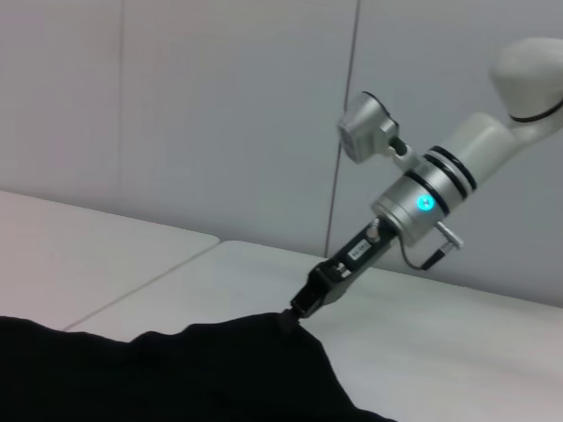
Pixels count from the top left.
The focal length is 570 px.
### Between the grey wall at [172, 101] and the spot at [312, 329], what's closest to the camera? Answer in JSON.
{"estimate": "spot at [312, 329]"}

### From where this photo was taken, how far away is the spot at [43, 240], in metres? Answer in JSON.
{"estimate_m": 0.811}

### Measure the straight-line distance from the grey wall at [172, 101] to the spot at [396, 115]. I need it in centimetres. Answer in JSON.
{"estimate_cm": 36.3}

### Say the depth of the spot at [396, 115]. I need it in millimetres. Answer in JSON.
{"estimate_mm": 845}

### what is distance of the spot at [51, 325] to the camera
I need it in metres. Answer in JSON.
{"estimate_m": 0.574}

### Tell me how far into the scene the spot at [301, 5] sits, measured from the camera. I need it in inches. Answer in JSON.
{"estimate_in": 33.6}

